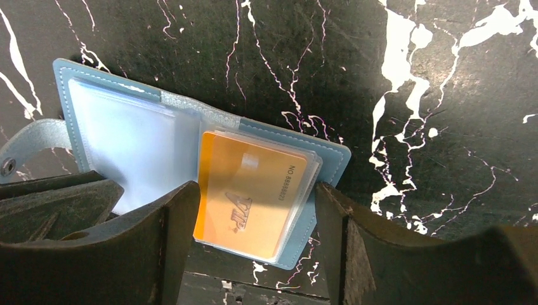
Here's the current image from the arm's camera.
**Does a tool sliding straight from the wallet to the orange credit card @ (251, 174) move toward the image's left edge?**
no

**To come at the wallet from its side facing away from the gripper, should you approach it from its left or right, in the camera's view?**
left

